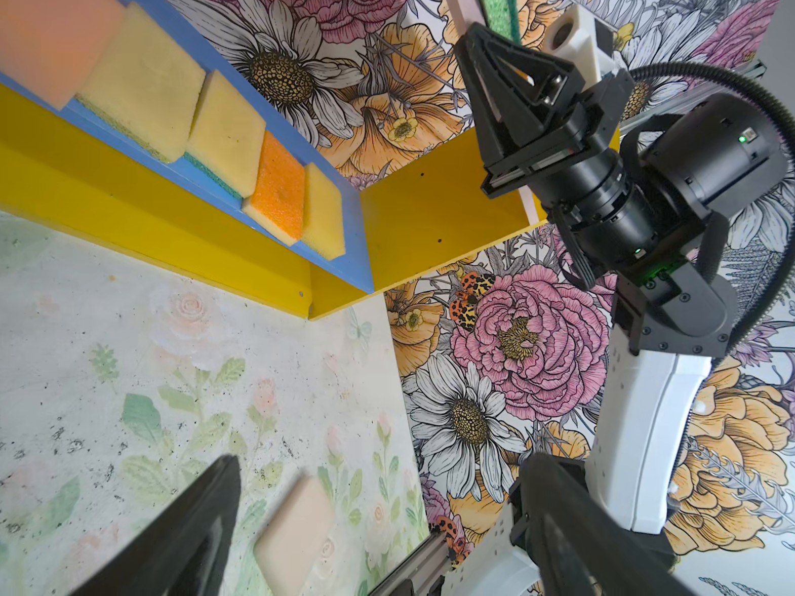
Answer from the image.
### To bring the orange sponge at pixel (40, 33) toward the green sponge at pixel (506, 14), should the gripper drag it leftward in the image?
No

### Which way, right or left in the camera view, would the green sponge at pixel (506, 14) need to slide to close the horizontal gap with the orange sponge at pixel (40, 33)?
Left

